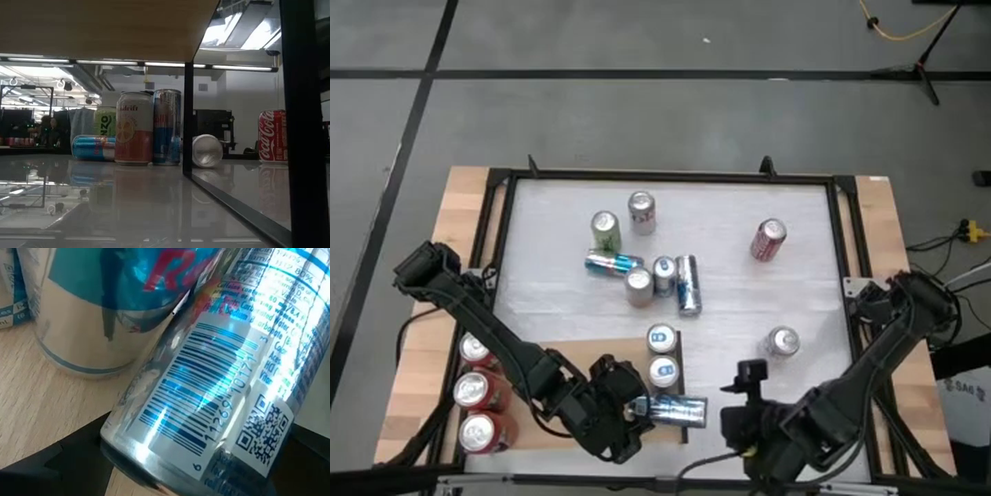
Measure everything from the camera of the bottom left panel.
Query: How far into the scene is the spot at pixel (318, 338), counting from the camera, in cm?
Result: About 8.7 cm.
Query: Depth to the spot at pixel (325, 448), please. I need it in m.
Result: Looks like 0.069 m.
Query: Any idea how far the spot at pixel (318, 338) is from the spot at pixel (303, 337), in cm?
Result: 0.7 cm
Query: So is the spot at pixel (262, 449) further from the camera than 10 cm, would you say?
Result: Nope.
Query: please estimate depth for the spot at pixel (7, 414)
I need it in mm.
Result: Estimated at 121 mm.
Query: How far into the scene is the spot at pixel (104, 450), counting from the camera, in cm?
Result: Looks like 7.8 cm.
